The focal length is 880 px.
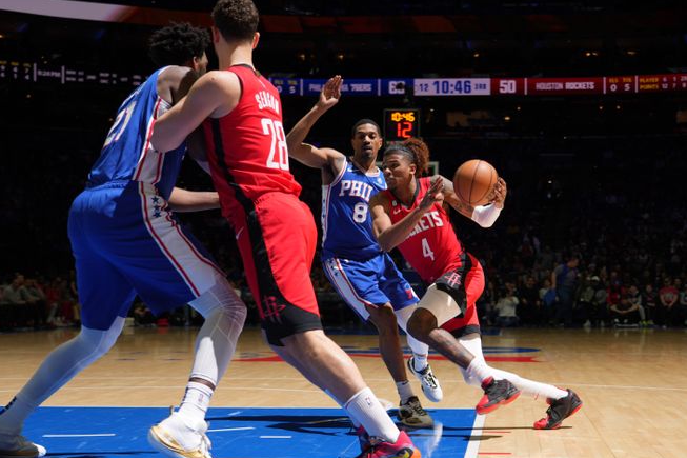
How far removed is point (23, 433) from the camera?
17.1ft

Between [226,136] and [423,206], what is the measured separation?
4.00 feet

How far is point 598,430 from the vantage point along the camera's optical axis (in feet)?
17.4

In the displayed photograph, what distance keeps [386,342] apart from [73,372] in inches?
89.5

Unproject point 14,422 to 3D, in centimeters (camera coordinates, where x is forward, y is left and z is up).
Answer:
(430, 163, -96)

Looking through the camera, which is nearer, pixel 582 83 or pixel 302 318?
pixel 302 318

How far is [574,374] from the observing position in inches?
354

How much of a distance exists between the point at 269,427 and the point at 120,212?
2.06 metres

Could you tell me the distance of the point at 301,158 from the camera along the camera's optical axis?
19.0ft

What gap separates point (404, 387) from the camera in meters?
5.74

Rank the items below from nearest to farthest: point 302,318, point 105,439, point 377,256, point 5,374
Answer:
1. point 302,318
2. point 105,439
3. point 377,256
4. point 5,374

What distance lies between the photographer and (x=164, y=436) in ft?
11.9

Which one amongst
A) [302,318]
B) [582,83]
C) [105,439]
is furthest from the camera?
[582,83]

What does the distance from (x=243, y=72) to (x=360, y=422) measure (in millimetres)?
1624

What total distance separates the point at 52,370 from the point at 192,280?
3.08 ft

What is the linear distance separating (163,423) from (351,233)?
8.98ft

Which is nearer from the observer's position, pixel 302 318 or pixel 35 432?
pixel 302 318

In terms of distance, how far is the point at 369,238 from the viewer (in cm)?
619

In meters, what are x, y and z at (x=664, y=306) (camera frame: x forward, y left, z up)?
(19.79, -7.23, -1.75)

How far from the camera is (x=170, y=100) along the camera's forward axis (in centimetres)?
406

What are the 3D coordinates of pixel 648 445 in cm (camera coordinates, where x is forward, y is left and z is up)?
(474, -165, -117)

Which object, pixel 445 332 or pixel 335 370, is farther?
pixel 445 332

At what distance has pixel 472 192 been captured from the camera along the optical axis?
5335 millimetres
